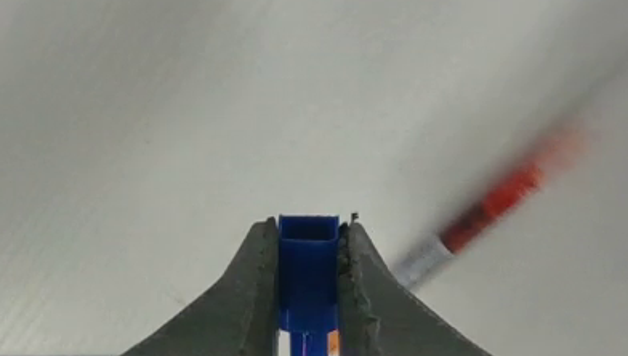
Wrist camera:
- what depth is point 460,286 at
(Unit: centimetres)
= 24
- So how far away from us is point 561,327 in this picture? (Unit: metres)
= 0.24
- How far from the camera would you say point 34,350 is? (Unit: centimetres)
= 27
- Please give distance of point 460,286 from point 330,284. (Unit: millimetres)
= 118
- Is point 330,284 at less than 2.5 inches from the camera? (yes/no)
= No
